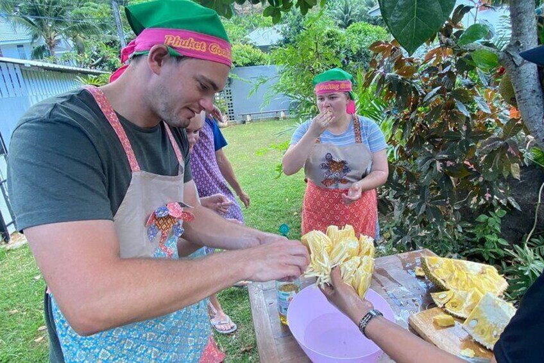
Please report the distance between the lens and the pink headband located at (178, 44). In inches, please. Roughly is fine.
The pink headband located at (178, 44) sits about 33 in away.
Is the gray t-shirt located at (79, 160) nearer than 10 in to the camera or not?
No.
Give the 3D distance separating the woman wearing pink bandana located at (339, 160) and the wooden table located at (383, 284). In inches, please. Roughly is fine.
About 27 in, straight-line.
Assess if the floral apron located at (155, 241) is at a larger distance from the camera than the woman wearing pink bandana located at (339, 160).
No.
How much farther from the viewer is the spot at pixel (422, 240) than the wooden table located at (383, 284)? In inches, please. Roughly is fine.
That's about 34 in.
